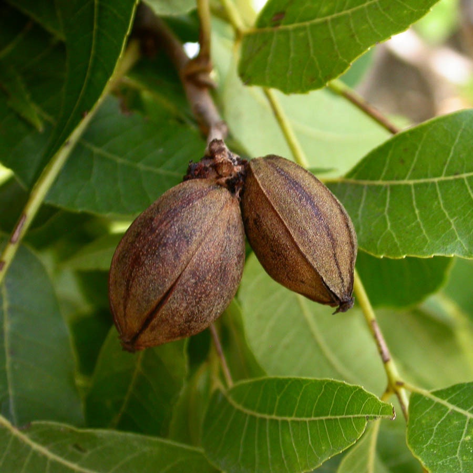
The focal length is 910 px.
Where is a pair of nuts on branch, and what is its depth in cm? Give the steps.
Pixel: (212, 245)
Opposite edges: (109, 291), (340, 205)
Size in pixels = √((340 − 109)² + (291 − 205)²) = 246 px
Physical size ≈ 5.3 cm
Depth = focal length × physical size / size in pixels = 910 × 5.3 / 246 = 19.6 cm
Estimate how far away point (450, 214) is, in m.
0.213
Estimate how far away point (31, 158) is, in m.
0.241
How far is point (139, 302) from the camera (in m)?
0.191
